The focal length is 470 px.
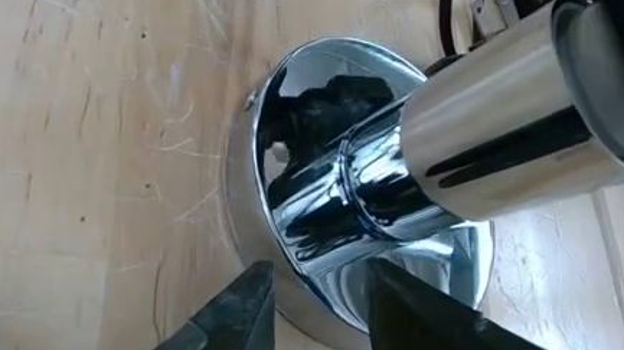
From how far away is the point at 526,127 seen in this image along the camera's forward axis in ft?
0.292

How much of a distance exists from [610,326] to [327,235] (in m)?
0.189

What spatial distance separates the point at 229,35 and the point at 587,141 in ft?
0.339

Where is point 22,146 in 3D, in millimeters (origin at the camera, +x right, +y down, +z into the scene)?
(-65, -7, 101)

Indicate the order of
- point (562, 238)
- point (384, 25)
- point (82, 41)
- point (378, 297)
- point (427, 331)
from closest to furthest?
point (427, 331)
point (378, 297)
point (82, 41)
point (384, 25)
point (562, 238)

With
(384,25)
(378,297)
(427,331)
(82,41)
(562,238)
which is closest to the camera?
(427,331)

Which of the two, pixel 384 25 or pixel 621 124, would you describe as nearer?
pixel 621 124

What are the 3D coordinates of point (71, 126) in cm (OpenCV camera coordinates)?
(-5.8, -1.2, 10.9)

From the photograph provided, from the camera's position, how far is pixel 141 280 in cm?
10.7

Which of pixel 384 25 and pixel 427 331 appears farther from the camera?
pixel 384 25

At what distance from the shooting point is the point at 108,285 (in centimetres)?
10.2

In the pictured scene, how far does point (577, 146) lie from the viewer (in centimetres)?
8.6

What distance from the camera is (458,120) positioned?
97 mm

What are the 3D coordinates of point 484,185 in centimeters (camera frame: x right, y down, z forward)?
(3.4, 0.2, 9.7)

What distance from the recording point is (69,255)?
9.9cm

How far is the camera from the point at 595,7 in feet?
0.285

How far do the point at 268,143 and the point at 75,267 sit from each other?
0.058m

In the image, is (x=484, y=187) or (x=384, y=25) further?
(x=384, y=25)

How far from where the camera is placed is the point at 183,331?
68mm

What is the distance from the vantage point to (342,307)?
122 mm

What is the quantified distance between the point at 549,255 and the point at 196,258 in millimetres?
171

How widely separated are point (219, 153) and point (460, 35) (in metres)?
0.151

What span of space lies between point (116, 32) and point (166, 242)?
0.058 metres
